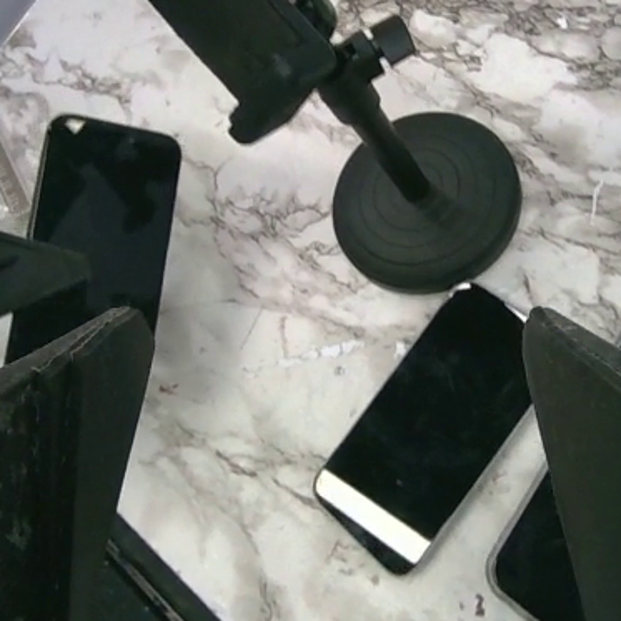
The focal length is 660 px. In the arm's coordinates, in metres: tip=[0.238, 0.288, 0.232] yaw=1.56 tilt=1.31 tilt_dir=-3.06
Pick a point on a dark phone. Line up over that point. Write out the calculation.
Dark phone: pixel (531, 570)
Spot straight below the gripper: (488, 437)
Offset right in the picture: about 0.015 m
Offset up in the picture: about -0.060 m
Picture right, in the arm's axes = (cos(yaw), sin(yaw)) = (cos(1.56), sin(1.56)) = (0.011, 1.000)
Picture up, in the arm's axes = (-sin(yaw), cos(yaw)) = (-1.000, 0.011)
Move = offset right * picture right + offset up * picture up = 0.015 * (0.011, 1.000) + (-0.060) * (-1.000, 0.011) = (0.060, 0.014) m
New position = tip + move = (0.238, 0.288) + (0.060, 0.014) = (0.298, 0.302) m
Length of the move = sqrt(0.060^2 + 0.014^2) = 0.062 m
Already lined up (within 0.02 m)? 0.062 >= 0.02, so no
